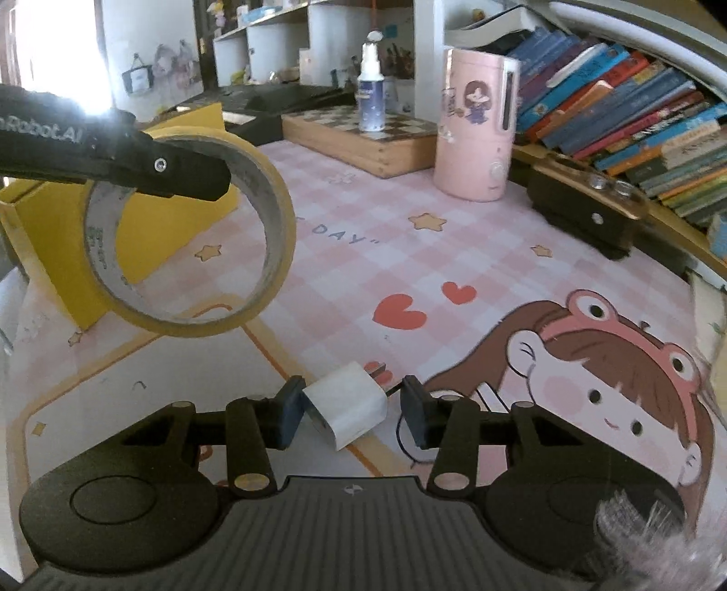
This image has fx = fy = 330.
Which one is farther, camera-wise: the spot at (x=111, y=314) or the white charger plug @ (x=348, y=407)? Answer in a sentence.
Given the spot at (x=111, y=314) and the white charger plug @ (x=348, y=407), the farther one from the lens is the spot at (x=111, y=314).
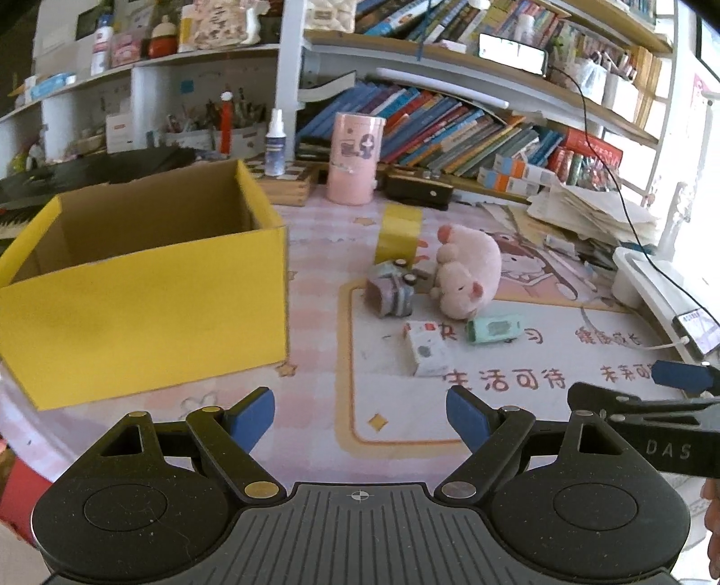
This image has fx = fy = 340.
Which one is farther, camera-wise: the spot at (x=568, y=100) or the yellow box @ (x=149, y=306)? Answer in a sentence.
Given the spot at (x=568, y=100) and the yellow box @ (x=149, y=306), the farther one from the lens is the spot at (x=568, y=100).
